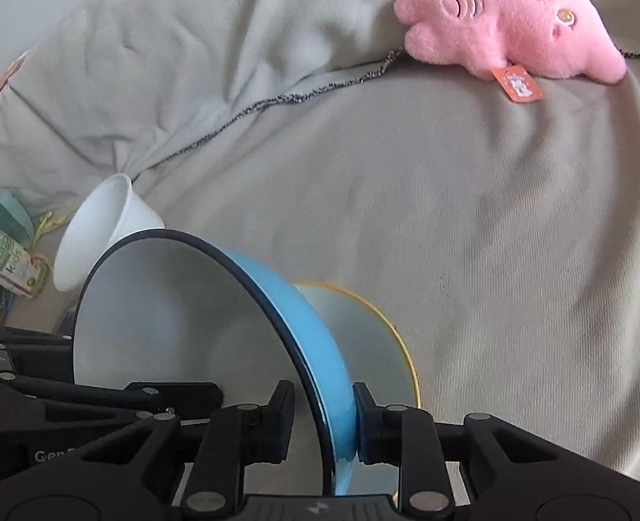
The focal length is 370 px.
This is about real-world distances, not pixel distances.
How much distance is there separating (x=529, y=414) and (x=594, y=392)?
4.6 cm

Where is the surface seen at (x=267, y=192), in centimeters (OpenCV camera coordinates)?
(-5.2, -6.8, 37.3)

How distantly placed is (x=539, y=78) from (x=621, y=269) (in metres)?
0.222

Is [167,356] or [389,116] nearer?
[167,356]

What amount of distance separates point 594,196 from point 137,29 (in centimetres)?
52.8

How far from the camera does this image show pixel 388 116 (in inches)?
14.21

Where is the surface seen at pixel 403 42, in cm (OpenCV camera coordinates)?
(9.7, -26.0, 39.0)

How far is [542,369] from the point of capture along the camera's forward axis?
0.662ft

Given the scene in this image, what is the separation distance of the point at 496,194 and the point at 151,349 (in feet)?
0.851

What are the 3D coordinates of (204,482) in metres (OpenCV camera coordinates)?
(-0.021, 0.039, 0.058)

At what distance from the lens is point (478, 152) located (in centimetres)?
29.8

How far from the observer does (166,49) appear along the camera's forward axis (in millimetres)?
412

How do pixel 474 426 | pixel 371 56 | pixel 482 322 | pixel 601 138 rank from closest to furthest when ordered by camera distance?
pixel 474 426 < pixel 482 322 < pixel 601 138 < pixel 371 56

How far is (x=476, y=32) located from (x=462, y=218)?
0.668ft

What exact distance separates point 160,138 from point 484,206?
46.9 centimetres

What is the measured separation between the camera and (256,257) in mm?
338

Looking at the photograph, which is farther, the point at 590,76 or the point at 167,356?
the point at 590,76

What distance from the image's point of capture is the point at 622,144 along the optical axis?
241mm

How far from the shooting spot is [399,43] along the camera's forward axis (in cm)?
39.3

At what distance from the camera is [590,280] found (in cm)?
21.1

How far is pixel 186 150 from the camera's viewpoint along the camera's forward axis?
50.0 cm

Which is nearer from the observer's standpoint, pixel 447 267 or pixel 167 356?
pixel 167 356

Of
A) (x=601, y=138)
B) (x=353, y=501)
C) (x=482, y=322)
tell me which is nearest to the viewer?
(x=353, y=501)
